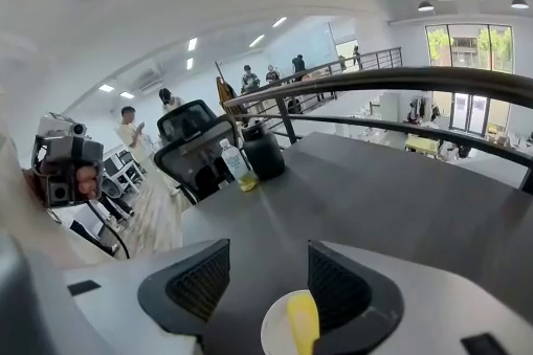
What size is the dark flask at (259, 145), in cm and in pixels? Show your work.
Actual size ~ 20.6 cm
Edge pixels: (250, 126), (275, 176)
Size in pixels = sqrt((275 - 250)**2 + (176 - 126)**2) = 56 px
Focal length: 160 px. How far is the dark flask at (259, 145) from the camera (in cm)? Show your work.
Distance from the camera = focal length * actual size / size in pixels = 160 * 20.6 / 56 = 58.9 cm
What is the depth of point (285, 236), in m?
0.377
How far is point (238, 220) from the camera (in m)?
0.484
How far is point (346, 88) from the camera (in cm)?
57.5
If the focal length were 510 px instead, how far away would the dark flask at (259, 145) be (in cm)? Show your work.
Distance from the camera = focal length * actual size / size in pixels = 510 * 20.6 / 56 = 187.6 cm
